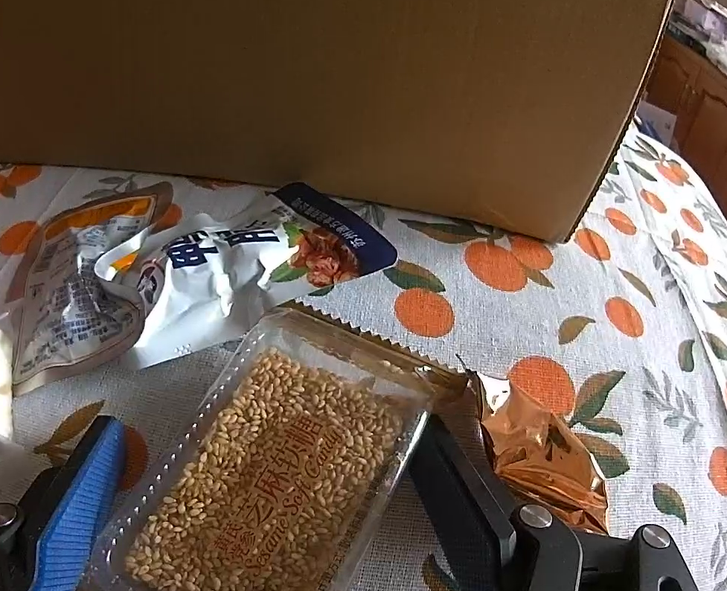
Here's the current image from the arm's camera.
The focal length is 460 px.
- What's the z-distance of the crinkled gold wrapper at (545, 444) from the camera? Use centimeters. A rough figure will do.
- The crinkled gold wrapper at (545, 444) sits about 10cm away.
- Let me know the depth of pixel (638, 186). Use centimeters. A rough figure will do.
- About 25cm from the camera.
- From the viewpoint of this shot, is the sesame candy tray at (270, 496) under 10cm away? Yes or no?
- yes
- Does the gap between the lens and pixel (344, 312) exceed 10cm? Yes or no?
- yes
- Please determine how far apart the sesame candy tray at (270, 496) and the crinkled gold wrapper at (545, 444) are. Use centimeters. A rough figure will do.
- That's roughly 7cm.
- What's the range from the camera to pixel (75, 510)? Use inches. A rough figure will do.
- The depth is 3in.
